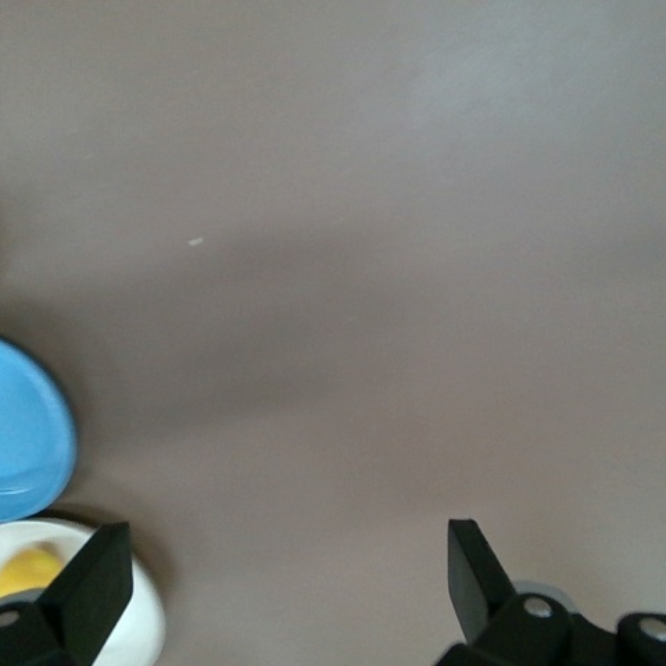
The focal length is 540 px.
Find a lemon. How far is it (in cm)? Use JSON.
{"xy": [22, 572], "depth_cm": 50.2}
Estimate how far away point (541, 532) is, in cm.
50.7
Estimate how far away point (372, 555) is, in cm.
52.6
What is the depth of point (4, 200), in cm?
44.5
